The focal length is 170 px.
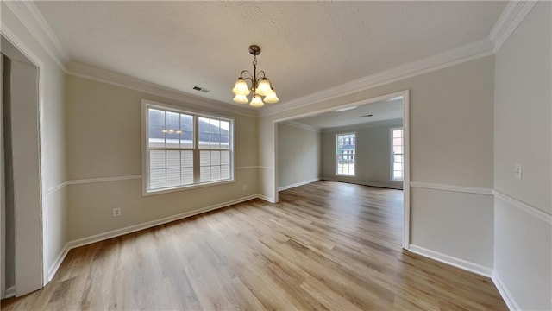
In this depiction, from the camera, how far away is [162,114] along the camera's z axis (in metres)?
3.13

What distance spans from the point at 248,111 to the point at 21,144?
3468mm

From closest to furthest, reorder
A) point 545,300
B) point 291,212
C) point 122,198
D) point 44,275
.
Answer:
point 545,300, point 44,275, point 122,198, point 291,212

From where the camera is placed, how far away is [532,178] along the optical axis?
1.19m

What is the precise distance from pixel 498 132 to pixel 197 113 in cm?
424

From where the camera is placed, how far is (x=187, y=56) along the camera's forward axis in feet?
6.77

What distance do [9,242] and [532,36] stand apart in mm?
4477

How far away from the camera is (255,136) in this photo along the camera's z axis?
471 cm

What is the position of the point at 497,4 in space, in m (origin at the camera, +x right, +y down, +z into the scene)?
(1.71, -1.16, 1.33)

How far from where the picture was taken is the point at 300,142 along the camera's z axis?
22.4 ft

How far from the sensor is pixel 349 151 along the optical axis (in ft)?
24.2

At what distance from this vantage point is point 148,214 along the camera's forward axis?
2.93 metres

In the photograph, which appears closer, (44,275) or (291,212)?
(44,275)

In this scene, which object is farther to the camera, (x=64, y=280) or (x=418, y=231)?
(x=418, y=231)

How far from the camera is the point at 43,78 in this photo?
1661 mm

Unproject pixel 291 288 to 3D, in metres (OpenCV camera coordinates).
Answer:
(0.15, 1.24, 1.61)

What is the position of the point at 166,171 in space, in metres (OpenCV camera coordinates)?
(-2.02, 0.29, 3.19)

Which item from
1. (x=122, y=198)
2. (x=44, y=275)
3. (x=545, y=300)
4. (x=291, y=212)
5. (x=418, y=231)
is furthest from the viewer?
(x=291, y=212)

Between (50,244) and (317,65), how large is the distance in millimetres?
3623

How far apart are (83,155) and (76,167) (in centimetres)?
16

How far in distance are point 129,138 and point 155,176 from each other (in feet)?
2.44

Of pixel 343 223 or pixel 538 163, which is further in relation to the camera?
pixel 343 223

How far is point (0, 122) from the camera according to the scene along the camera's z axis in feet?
4.80
